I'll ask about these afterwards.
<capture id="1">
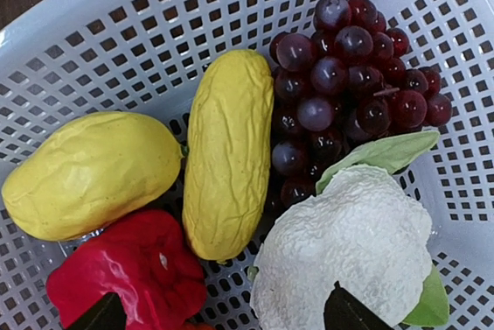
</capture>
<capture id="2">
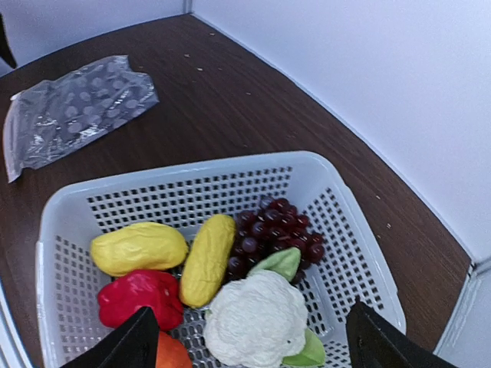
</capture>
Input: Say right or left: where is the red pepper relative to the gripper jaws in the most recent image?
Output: left
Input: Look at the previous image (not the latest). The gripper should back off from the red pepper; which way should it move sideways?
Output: right
